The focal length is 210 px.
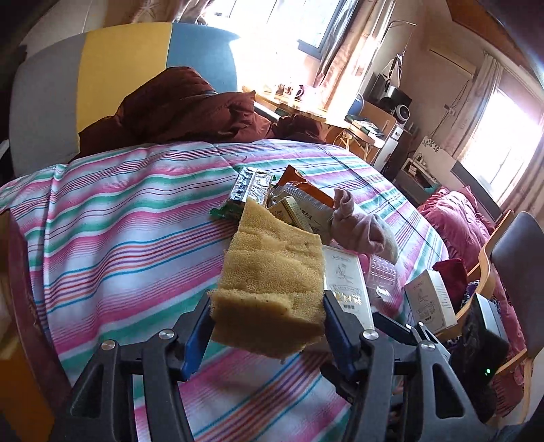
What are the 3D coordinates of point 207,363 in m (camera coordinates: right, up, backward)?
(-0.048, -0.100, -0.141)

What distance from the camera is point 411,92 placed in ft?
5.769

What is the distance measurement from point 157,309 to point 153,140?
33.1 cm

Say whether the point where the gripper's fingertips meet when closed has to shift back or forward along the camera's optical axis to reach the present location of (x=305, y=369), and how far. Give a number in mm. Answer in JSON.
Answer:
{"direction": "forward", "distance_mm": 29}

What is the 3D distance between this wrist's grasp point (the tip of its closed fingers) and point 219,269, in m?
0.093

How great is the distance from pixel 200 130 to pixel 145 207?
0.215 m

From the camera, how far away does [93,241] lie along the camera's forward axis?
16.7cm

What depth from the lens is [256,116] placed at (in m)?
0.470

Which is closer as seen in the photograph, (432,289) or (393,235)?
(432,289)

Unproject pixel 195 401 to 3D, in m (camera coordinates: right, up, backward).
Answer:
(-0.054, -0.123, -0.115)

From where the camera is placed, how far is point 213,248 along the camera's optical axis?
0.226 m

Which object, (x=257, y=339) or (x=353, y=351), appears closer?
(x=353, y=351)

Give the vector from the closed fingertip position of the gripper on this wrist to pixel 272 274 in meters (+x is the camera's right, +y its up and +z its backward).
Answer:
(0.003, 0.016, 0.027)

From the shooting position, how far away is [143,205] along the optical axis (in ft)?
0.713

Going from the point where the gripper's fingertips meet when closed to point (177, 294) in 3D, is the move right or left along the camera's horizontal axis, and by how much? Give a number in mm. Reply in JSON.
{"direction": "left", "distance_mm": 82}

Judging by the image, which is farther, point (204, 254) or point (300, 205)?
point (300, 205)

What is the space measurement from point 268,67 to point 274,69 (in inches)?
2.20

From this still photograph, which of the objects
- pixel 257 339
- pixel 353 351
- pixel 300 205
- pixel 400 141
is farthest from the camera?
pixel 400 141

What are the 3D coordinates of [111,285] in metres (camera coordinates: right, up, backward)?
(-0.137, -0.042, -0.142)

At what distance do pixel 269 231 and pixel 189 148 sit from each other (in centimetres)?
31.5

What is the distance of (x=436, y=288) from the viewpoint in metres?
0.221

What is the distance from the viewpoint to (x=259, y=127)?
0.464 meters

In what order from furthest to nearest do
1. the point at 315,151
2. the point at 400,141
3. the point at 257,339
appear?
the point at 400,141 > the point at 315,151 > the point at 257,339

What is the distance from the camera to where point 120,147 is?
1.029ft

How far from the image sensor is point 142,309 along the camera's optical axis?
0.151 m

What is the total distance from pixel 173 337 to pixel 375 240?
23.1 cm

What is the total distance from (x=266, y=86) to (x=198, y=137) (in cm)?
101.8
